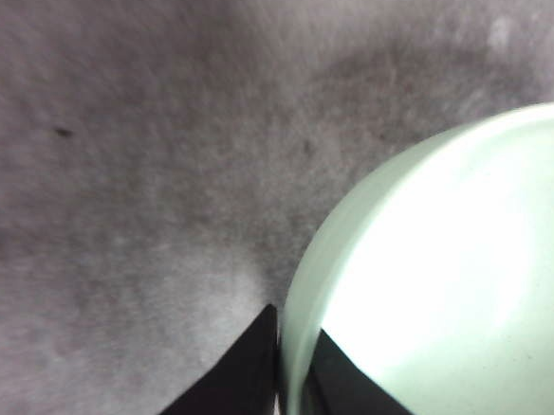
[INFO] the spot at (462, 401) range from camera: 16cm
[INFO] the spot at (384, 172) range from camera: 11cm
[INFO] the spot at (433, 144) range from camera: 10cm
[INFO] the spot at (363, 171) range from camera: 15cm
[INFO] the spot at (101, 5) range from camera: 12cm
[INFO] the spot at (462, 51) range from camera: 15cm
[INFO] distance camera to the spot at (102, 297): 14cm
